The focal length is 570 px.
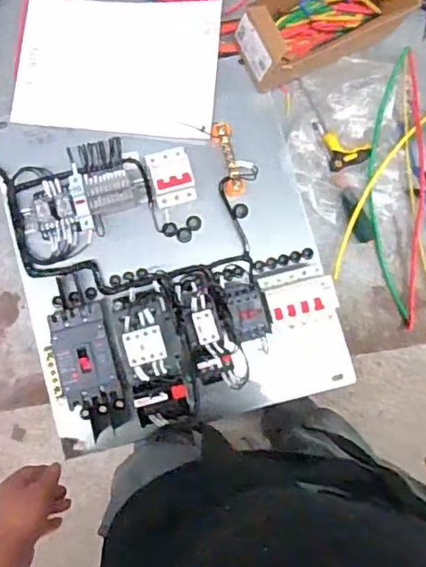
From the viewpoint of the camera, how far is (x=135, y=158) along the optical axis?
80.4 cm

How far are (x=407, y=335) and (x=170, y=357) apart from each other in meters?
0.364

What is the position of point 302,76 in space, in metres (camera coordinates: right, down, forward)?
(0.130, -0.309, 0.854)

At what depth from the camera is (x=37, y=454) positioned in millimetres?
1374

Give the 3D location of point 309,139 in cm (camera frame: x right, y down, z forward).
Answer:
(13.5, -20.8, 83.1)

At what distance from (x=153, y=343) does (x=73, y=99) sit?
1.342 ft

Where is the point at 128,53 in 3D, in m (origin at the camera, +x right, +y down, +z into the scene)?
(-0.128, -0.349, 0.827)

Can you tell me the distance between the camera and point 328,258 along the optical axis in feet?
2.761

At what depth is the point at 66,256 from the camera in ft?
2.557

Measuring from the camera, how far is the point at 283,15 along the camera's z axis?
814mm

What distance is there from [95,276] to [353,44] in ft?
1.678

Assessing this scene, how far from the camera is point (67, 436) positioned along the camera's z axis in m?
0.789

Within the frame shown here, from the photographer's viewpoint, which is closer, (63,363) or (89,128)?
(63,363)

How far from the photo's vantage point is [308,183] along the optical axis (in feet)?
2.745

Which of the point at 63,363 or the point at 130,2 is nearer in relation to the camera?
the point at 63,363

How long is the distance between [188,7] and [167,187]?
299 mm

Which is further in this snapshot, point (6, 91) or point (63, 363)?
point (6, 91)

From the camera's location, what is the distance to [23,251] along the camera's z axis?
30.64 inches

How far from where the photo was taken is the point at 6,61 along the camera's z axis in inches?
32.66

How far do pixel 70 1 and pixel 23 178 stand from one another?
28.1 cm

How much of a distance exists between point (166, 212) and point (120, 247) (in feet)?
0.271
